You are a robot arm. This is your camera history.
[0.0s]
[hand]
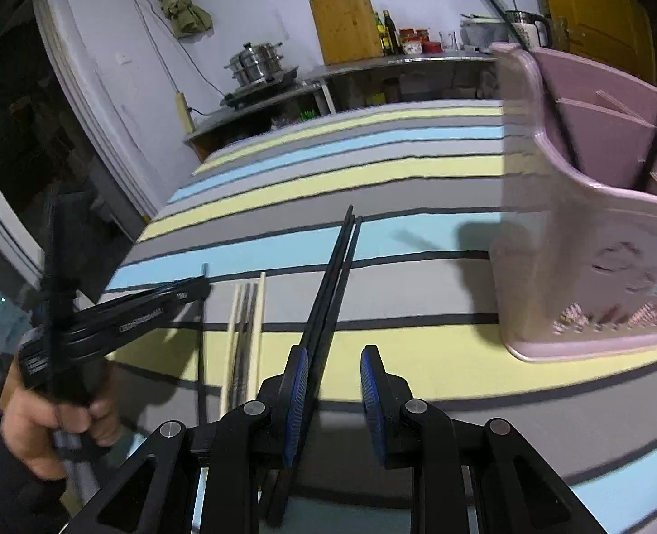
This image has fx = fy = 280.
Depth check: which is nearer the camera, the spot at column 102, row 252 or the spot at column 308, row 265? the spot at column 308, row 265
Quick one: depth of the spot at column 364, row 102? 127.4 cm
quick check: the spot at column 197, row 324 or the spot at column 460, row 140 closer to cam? the spot at column 197, row 324
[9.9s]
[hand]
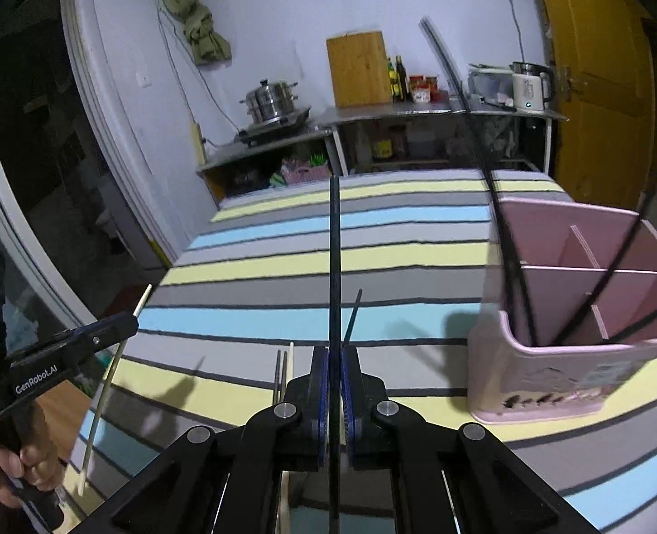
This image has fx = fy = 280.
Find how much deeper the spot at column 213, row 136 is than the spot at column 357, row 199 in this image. 90.0 cm
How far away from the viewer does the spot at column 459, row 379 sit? 20.7 cm
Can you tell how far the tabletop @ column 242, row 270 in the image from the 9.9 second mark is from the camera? 41.2 cm
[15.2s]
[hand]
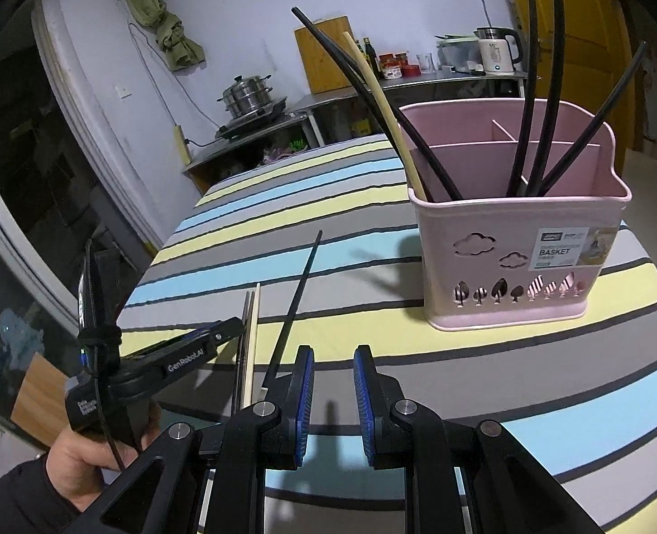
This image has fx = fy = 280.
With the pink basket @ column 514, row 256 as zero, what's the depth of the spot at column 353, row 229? 18.4 cm
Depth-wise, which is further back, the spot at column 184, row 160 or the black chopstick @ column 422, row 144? the spot at column 184, row 160
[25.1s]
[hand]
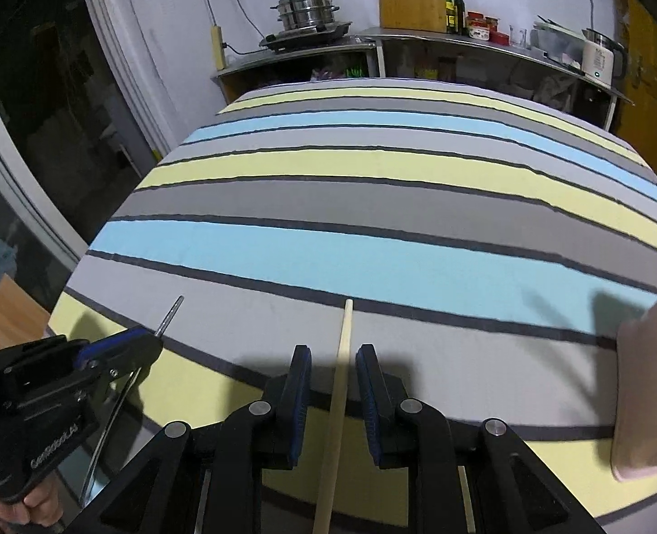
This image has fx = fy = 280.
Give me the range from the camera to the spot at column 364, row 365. 10.0 cm
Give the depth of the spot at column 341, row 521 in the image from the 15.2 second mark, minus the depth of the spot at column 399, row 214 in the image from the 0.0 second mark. -11.3 cm
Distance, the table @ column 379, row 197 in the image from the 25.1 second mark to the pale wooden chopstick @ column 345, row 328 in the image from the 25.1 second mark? 9.8 cm
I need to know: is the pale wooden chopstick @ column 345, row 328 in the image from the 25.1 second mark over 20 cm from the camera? no
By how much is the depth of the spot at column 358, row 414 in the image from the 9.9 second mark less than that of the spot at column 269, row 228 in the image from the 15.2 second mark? 31.8 cm
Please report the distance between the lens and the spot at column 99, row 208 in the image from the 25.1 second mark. 187.4 cm
